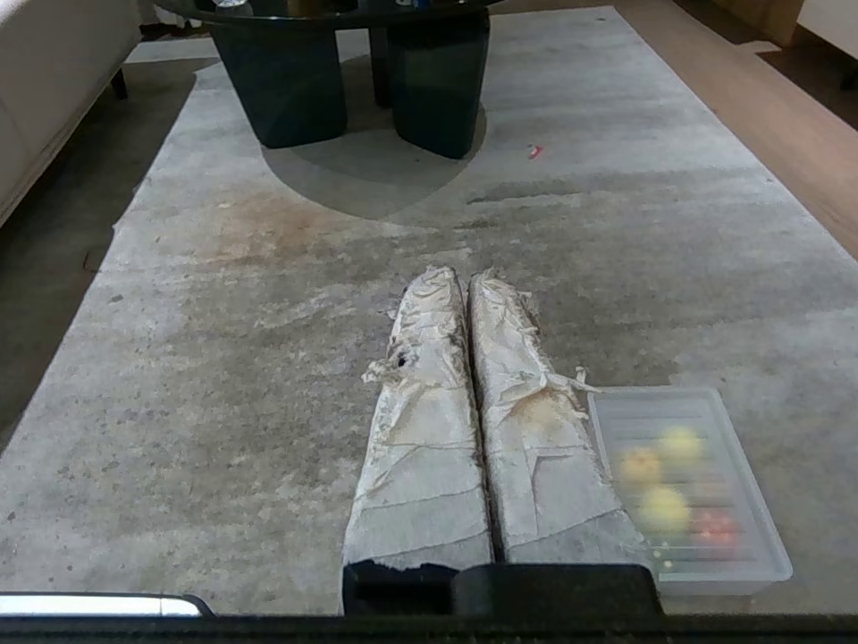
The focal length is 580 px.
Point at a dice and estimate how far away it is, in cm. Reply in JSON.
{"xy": [713, 529], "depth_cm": 70.3}
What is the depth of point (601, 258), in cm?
114.7
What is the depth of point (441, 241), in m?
1.208
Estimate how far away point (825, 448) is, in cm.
83.6
